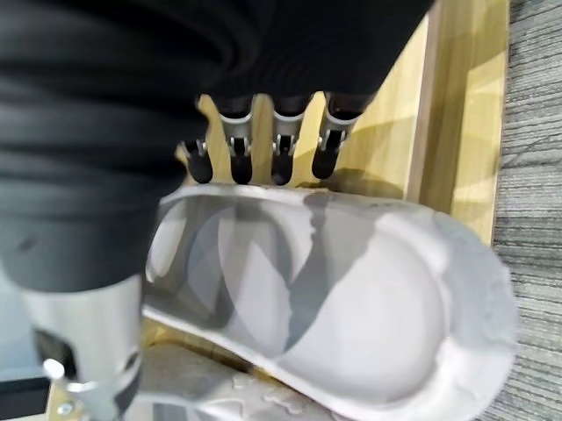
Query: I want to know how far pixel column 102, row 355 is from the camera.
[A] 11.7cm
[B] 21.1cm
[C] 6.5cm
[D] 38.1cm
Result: C
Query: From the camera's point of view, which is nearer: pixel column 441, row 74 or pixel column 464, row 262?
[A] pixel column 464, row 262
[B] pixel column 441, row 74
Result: A
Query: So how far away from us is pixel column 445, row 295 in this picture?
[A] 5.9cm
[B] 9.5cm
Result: B
